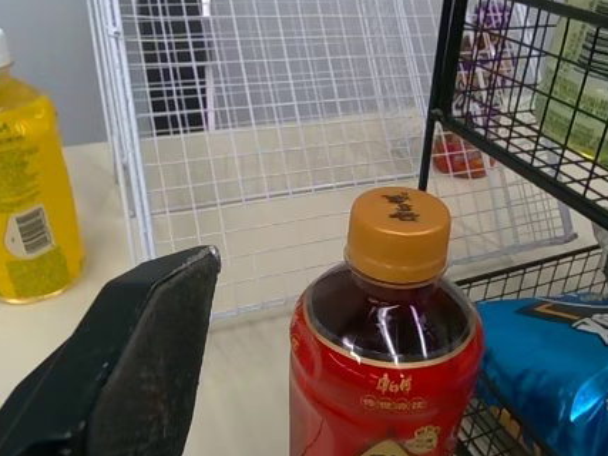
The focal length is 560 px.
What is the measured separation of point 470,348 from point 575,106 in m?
0.095

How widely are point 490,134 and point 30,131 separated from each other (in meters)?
0.249

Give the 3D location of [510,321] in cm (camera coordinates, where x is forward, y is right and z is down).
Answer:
(24.3, 9.4, 4.2)

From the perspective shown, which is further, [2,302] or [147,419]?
[2,302]

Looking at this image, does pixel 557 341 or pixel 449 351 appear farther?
pixel 557 341

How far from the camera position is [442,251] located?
15.8 centimetres

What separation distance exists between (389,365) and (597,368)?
10.3cm

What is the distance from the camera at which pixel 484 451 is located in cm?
25.6

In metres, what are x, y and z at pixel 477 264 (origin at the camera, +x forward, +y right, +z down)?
(0.396, 0.127, 0.027)

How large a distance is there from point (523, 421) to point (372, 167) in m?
0.340

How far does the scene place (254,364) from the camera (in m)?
0.320

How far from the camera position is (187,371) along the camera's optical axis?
0.285 ft

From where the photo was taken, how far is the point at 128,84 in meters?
0.286

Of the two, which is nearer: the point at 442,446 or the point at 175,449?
the point at 175,449

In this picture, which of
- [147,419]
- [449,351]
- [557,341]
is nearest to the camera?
[147,419]

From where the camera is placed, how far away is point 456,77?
22.8 cm

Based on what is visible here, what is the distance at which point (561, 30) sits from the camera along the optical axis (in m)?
0.190

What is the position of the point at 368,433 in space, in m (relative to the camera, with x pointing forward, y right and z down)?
(0.168, 0.020, 0.062)

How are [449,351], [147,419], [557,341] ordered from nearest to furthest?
[147,419], [449,351], [557,341]

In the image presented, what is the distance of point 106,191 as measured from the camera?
474 mm

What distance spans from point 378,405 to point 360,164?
0.389m

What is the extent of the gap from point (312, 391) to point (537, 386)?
0.335 feet

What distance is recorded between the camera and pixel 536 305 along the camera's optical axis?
248 millimetres
